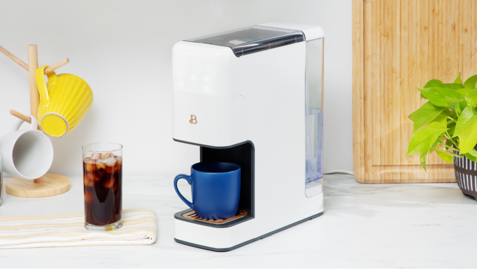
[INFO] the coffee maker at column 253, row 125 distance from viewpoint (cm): 134
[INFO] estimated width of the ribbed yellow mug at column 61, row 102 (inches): 5
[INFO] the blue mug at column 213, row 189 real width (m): 0.10
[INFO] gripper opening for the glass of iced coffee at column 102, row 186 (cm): 6
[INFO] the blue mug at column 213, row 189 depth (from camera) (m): 1.34
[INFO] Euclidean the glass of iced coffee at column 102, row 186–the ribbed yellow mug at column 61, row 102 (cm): 27
